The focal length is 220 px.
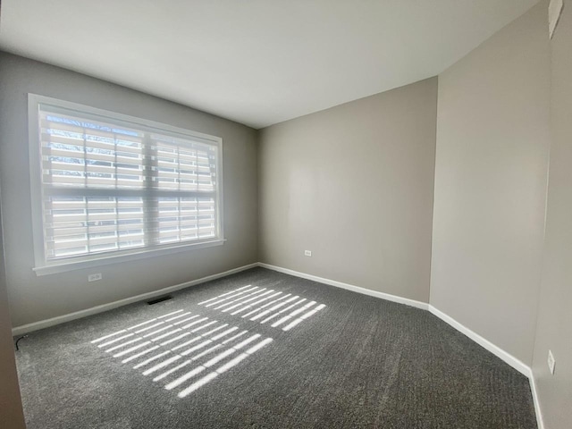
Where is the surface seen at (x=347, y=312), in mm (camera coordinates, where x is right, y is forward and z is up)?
(743, 2715, -1188)

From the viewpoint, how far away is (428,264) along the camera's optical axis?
271 cm

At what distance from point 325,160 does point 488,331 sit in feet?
9.01

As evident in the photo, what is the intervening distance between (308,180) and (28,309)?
3717 millimetres

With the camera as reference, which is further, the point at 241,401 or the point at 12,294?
the point at 12,294

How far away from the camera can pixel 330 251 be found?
3613 mm

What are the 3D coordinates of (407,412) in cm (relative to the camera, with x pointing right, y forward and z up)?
(78, 142, -126)

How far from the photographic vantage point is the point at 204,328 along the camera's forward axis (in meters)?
2.37

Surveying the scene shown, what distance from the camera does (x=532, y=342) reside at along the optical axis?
5.65 feet

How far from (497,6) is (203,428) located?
351 centimetres

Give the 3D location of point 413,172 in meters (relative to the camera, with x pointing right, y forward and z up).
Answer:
(1.58, 2.78, 0.53)

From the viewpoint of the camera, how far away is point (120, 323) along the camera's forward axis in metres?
2.46

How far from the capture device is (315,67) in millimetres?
2420

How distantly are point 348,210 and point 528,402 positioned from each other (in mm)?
2398

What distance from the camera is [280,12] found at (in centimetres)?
172

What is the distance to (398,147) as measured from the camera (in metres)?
2.87

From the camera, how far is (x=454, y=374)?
5.65ft

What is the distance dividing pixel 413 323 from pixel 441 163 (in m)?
1.81

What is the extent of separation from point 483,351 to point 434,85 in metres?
2.79

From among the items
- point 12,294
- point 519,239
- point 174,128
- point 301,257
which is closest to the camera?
point 519,239

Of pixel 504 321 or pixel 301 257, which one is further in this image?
pixel 301 257

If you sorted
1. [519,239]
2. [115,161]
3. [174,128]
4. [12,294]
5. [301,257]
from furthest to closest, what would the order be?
1. [301,257]
2. [174,128]
3. [115,161]
4. [12,294]
5. [519,239]

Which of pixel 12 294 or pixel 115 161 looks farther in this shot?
pixel 115 161
